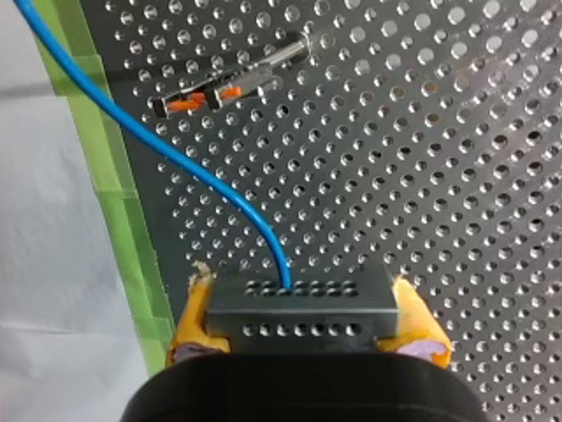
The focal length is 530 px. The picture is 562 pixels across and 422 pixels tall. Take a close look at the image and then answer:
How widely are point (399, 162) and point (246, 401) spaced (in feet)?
1.006

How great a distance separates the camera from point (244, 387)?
7.9 cm

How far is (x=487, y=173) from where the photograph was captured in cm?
35.0

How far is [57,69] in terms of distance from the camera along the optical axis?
1.363 ft

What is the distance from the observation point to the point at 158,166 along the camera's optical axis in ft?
1.394

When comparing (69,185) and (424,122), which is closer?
(424,122)

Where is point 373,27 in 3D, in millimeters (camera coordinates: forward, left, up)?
(335, -58, 115)

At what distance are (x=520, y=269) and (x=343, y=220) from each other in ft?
0.426

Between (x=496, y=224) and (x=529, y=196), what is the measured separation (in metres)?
0.028

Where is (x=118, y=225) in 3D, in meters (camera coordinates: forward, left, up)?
(0.463, 0.141, -0.013)

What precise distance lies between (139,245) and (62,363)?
0.691ft

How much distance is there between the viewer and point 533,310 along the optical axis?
0.380 meters

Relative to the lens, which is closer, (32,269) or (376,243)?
(376,243)

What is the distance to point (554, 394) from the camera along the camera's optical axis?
402 millimetres

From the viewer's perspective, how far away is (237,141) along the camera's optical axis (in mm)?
397

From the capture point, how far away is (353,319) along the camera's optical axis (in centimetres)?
11.1

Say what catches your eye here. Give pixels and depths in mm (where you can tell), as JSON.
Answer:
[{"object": "blue cable", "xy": [181, 159]}, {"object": "orange-marked clip", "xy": [225, 87], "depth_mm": 211}, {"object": "grey perforated connector block", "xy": [301, 298], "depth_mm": 116}]

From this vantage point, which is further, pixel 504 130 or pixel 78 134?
pixel 78 134
